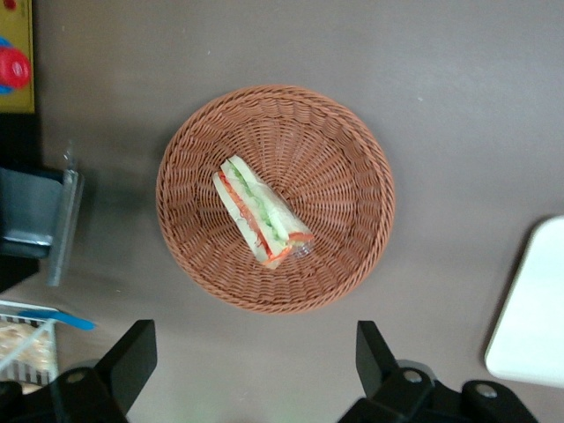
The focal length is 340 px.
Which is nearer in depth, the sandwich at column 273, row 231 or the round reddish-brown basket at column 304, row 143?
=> Looks like the sandwich.
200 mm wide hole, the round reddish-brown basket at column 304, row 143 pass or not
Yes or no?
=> No.
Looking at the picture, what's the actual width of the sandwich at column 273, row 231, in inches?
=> It measures about 2.3 in.
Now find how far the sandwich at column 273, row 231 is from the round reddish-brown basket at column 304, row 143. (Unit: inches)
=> Best guess: 5.1 in.
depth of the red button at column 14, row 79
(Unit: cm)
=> The camera is 37.2 cm from the red button at column 14, row 79.
